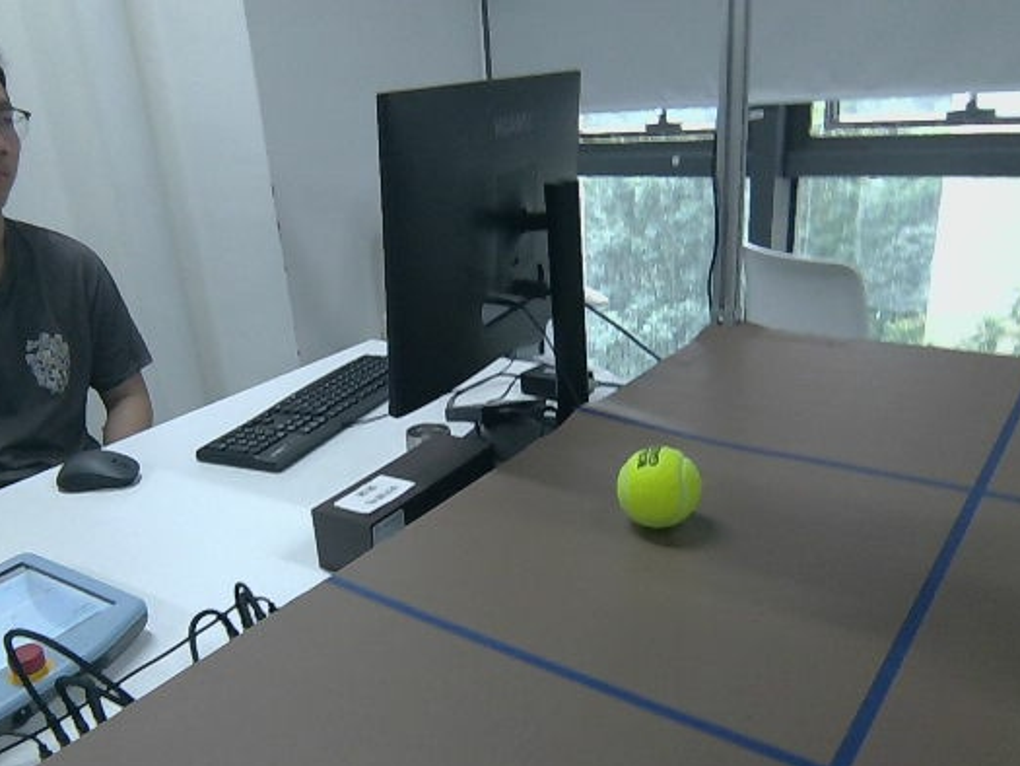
If someone at the camera is told to take the rightmost of the two, which do they pick, the ball at (x=657, y=481) or the monitor at (x=480, y=154)? Format: JSON

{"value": "the ball"}

The arm sets a ruler down so it separates the ball at (x=657, y=481) from the monitor at (x=480, y=154). Which side of the ruler is the monitor at (x=480, y=154) on in the image, left or right? Format: JSON

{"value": "left"}

